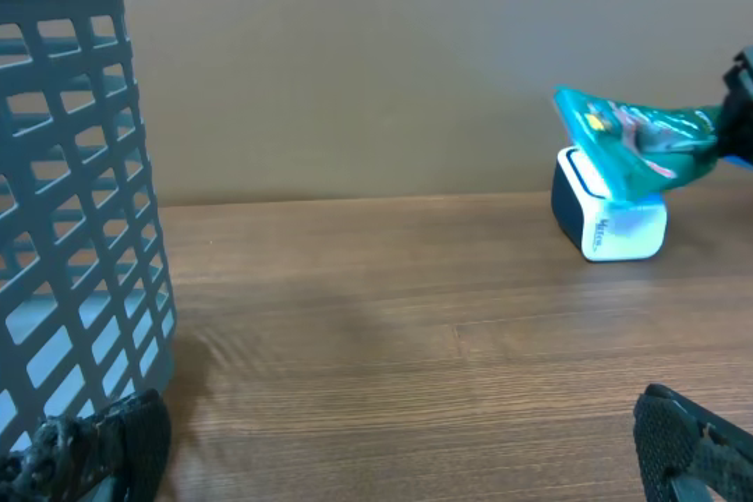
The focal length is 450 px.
To line up with the small white box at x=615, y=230, the gripper must shift right.
The approach depth from the fingertips to the small white box is about 13.6in.
